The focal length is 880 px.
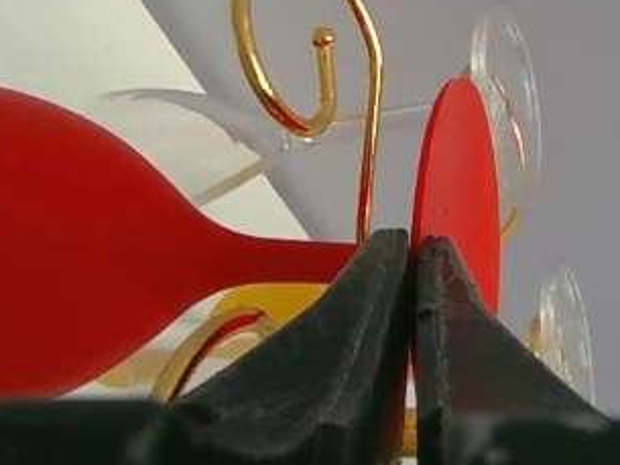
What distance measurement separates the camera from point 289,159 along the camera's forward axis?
0.80m

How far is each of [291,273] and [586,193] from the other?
616mm

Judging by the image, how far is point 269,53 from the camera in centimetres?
69.5

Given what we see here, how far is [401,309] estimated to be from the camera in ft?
0.39

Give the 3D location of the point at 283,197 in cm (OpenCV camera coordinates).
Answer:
(-2.2, -3.3, 84.0)

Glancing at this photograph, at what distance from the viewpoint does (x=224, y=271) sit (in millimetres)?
172

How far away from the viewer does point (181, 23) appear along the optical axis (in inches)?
27.19

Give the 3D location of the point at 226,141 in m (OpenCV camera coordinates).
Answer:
(-0.067, -0.078, 0.754)

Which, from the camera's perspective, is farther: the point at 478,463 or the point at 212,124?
the point at 212,124

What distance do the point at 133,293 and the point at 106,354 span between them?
1.2 centimetres

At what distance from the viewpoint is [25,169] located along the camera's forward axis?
18.2 cm

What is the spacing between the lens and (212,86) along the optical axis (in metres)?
0.74

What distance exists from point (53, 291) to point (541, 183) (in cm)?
61.4

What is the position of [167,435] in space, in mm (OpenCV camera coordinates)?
(-6, 9, 40)

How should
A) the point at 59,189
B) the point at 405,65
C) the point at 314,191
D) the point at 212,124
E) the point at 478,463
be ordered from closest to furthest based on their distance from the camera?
the point at 478,463 < the point at 59,189 < the point at 405,65 < the point at 212,124 < the point at 314,191

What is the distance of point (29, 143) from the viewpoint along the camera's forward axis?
18.5cm

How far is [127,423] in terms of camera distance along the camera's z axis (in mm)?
37

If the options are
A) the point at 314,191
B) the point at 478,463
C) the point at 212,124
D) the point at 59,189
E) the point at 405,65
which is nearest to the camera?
the point at 478,463

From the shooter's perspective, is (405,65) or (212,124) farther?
(212,124)

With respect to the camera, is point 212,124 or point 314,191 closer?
point 212,124

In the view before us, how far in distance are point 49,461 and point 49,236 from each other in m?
0.15

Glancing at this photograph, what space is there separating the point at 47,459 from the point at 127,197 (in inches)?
5.88

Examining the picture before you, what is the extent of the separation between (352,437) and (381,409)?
0.081 ft
